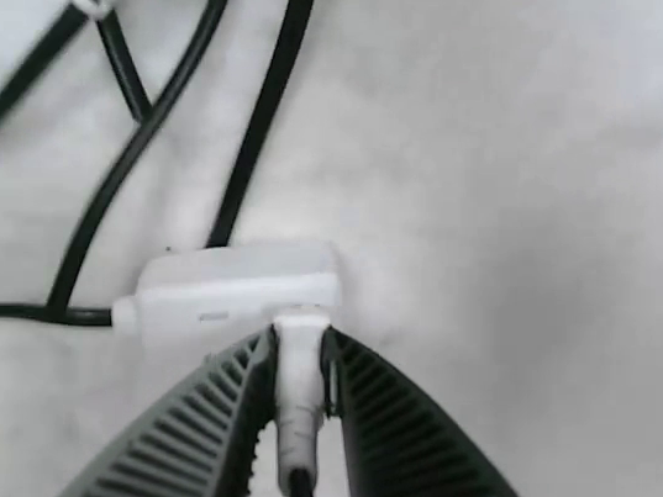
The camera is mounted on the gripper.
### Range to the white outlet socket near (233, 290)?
5.4 inches.

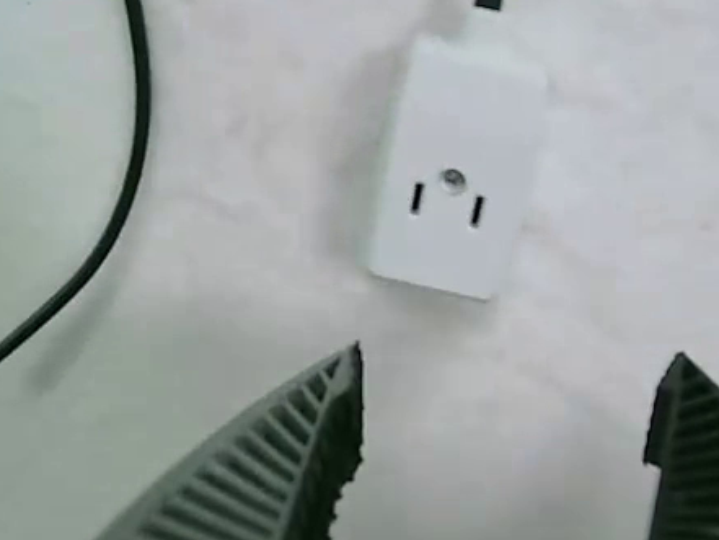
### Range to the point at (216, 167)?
6.2 inches.

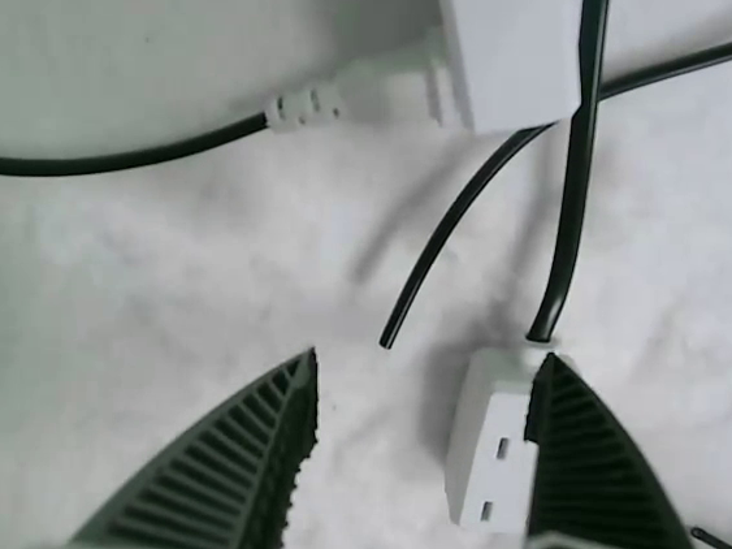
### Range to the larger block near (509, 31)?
4.0 inches.

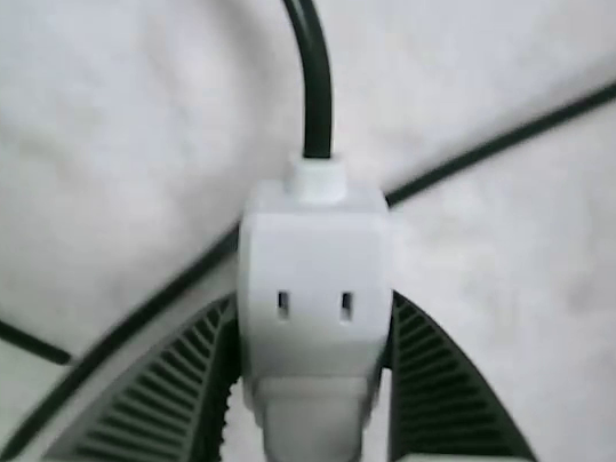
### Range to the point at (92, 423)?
3.4 inches.

